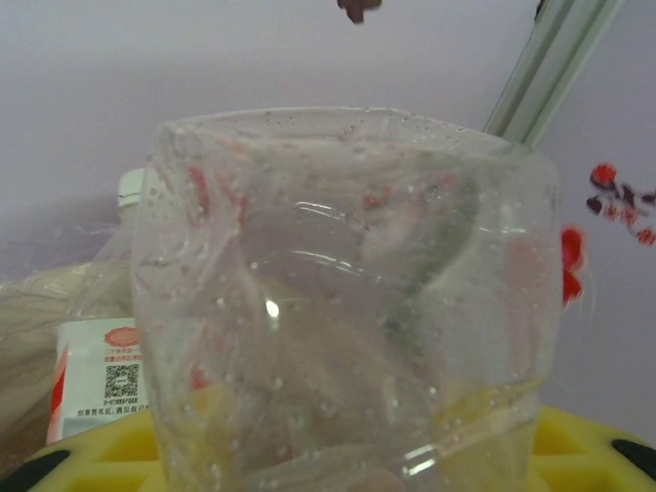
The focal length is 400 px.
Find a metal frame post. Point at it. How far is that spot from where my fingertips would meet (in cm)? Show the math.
Where the fingertips would meet: pixel (338, 402), depth ≈ 9.3 cm
Metal frame post: pixel (548, 62), depth ≈ 31.1 cm
Ahead = object depth − fingertip depth = 31.1 − 9.3 = 21.8 cm
Right of the fingertips ≈ 17.0 cm
Down from the fingertips ≈ -18.2 cm
Distance = √(ahead² + right² + down²) = √(21.8² + 17.0² + (-18.2)²) = 33.1 cm
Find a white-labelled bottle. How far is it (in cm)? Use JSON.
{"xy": [103, 382], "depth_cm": 14.7}
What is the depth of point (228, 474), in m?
0.08
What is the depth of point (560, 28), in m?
0.30
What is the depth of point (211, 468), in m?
0.07
